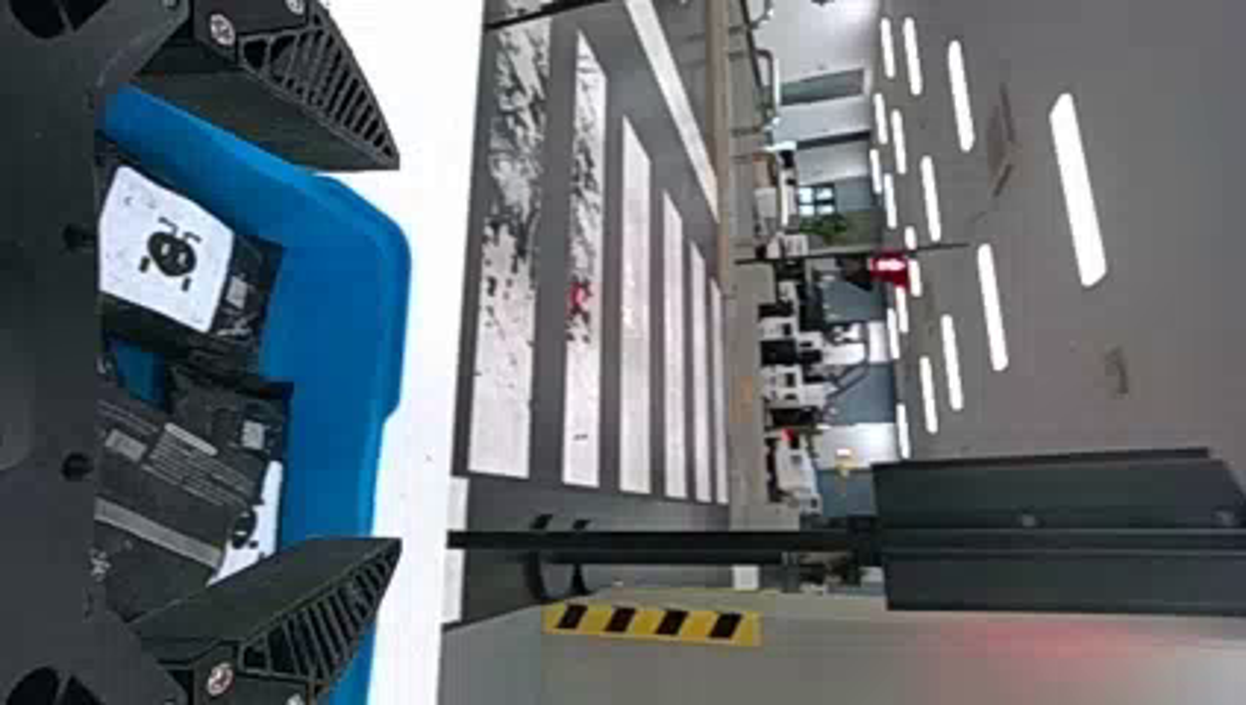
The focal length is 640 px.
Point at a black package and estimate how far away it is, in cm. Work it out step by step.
Pixel: (236, 409)
Edges: (221, 443), (232, 377)
Span in pixels = √((232 − 221)² + (443 − 377)²) = 67 px
True span ≈ 3.6 cm
Depth = focal length × true span / span in pixels = 640 × 3.6 / 67 = 34.4 cm
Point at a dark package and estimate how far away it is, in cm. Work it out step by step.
Pixel: (189, 271)
Edges: (156, 346), (191, 204)
Span in pixels = √((191 − 156)² + (346 − 204)²) = 146 px
True span ≈ 7.0 cm
Depth = focal length × true span / span in pixels = 640 × 7.0 / 146 = 30.7 cm
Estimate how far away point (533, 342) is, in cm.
243.4
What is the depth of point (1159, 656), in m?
1.763
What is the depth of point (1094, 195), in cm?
356.8
